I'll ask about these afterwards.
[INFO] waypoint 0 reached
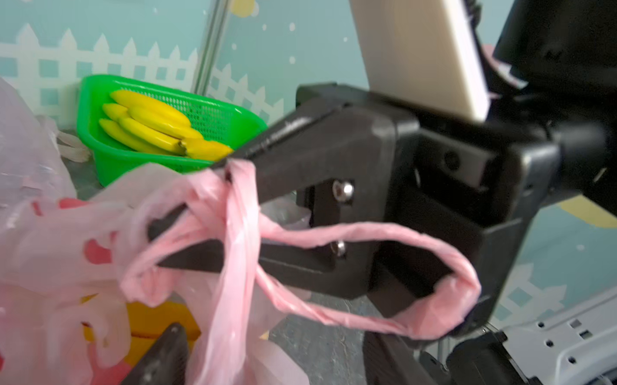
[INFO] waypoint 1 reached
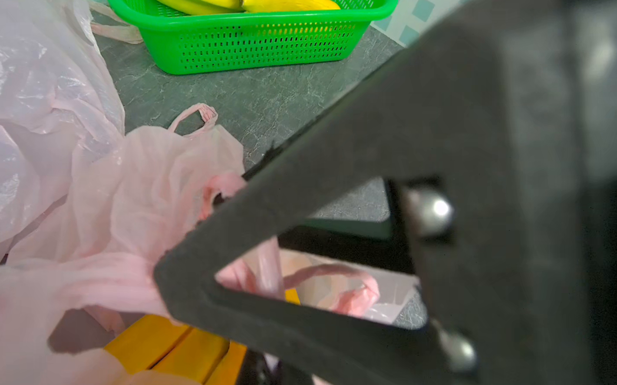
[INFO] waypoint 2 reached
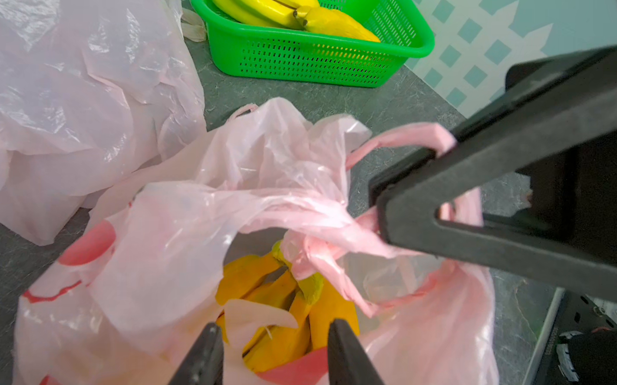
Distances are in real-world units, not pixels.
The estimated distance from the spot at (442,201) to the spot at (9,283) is 33.1 cm.
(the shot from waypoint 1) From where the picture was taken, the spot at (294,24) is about 37.4 cm away.
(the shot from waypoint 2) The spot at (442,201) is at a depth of 8.9 cm.
